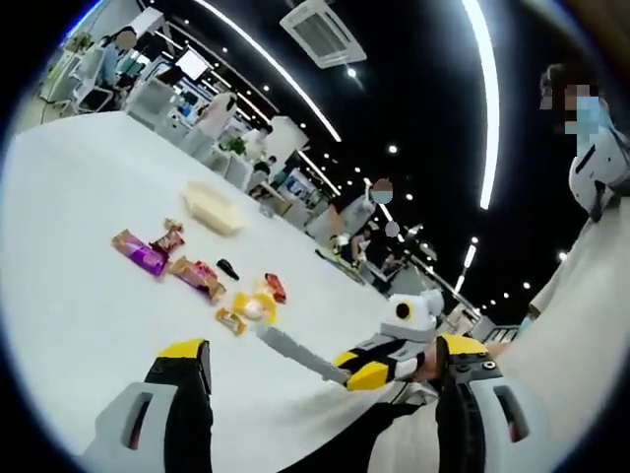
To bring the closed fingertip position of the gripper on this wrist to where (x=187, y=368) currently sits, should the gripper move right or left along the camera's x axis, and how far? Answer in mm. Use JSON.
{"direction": "left", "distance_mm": 53}

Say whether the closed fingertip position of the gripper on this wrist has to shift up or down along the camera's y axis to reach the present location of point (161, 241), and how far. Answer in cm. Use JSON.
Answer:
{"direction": "up", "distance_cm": 5.3}

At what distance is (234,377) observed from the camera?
175mm

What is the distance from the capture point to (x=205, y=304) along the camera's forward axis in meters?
0.239

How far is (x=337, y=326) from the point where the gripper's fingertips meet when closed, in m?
0.421

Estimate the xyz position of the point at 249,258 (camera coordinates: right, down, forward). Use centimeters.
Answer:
(-16.7, 3.6, 47.5)

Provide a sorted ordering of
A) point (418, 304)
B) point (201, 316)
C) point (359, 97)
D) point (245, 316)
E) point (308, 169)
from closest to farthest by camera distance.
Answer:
point (201, 316), point (418, 304), point (245, 316), point (359, 97), point (308, 169)

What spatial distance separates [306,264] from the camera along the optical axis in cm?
83.2

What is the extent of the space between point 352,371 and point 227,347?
14.8cm

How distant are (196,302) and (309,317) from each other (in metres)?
0.268

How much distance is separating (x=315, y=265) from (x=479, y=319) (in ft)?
20.687

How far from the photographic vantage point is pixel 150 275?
0.191 m

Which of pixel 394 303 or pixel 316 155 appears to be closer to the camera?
pixel 394 303

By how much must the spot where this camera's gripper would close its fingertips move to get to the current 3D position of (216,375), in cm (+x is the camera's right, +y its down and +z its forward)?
(-10.2, 8.2, 3.5)

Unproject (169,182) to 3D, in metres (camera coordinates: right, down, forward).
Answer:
(-0.403, -0.163, 0.437)

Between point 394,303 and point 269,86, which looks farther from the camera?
point 269,86

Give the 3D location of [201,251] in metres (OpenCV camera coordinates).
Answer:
(-0.213, 0.015, 0.332)

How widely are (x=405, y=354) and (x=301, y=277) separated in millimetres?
466

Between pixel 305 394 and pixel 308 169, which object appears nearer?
pixel 305 394

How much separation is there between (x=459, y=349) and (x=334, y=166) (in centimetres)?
583.6

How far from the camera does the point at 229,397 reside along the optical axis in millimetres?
148

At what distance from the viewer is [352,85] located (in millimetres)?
2584

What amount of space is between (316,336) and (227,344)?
216mm

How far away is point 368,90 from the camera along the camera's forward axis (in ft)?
8.181

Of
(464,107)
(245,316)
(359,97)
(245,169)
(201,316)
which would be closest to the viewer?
(201,316)

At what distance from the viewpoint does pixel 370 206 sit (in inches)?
62.09

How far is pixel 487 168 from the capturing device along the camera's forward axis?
1.592 m
